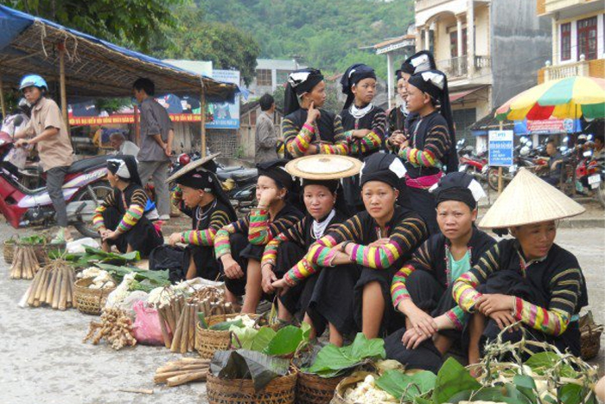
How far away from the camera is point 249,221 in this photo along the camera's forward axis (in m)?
4.79

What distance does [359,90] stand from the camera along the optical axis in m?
5.27

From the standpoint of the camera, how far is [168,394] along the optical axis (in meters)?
3.43

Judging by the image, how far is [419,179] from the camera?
456 cm

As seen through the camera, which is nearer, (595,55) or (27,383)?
(27,383)

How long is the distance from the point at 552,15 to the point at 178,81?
18.6 m

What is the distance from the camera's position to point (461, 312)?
3.17 meters

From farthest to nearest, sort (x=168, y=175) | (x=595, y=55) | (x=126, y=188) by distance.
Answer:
1. (x=595, y=55)
2. (x=168, y=175)
3. (x=126, y=188)

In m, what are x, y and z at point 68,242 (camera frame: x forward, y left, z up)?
(6.97, 2.54, -0.44)

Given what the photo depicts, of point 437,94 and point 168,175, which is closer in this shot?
point 437,94

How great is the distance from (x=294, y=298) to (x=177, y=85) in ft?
25.0

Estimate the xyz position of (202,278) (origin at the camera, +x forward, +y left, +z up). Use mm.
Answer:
(5363, 834, -635)

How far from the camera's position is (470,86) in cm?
2884

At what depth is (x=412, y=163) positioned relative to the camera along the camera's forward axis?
454cm

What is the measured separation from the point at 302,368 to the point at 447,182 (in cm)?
122

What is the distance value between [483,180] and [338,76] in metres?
26.0

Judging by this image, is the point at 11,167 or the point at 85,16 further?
the point at 85,16

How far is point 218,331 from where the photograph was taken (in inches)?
143

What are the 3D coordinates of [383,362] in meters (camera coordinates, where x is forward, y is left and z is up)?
(3.01, -0.38, -0.75)

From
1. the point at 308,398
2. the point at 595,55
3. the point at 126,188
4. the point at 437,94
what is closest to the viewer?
the point at 308,398

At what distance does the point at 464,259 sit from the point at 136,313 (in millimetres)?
2267

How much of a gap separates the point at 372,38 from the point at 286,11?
11008mm

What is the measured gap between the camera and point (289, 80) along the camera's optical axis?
511 cm
